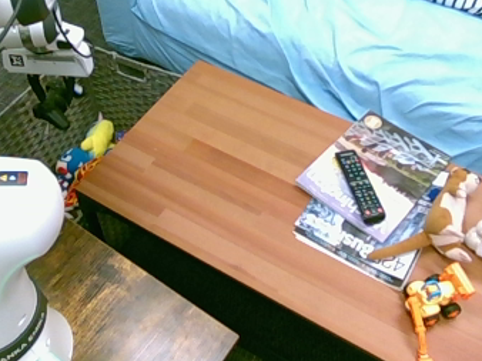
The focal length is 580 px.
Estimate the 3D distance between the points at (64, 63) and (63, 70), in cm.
2.1
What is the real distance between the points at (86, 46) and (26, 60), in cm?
13.8
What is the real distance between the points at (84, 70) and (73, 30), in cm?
9.2
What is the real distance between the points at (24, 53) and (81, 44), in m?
0.129
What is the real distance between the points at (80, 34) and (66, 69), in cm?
8.9
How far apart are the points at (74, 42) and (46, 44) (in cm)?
11.3
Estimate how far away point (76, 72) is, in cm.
131.5
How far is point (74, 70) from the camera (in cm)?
131.3
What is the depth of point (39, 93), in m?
1.374
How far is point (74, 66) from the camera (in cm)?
130.5
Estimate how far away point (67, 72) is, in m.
1.317
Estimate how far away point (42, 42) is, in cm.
113.7
